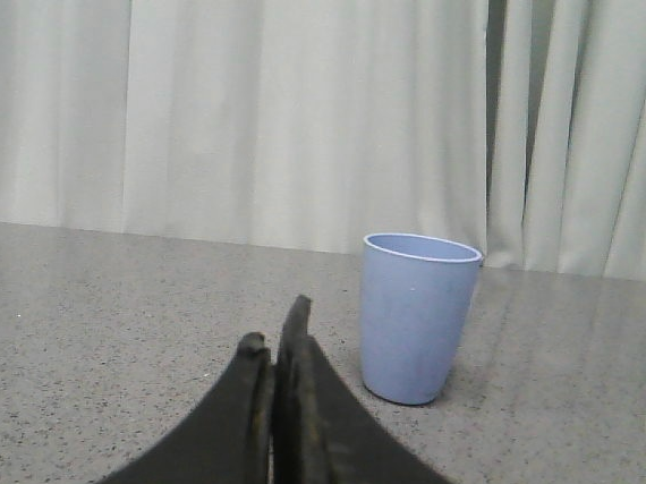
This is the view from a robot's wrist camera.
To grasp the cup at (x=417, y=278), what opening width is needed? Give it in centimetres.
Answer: 6.7 centimetres
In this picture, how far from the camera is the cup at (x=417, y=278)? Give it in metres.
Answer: 0.347 metres
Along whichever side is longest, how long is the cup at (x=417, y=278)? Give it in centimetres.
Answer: 12.0 centimetres
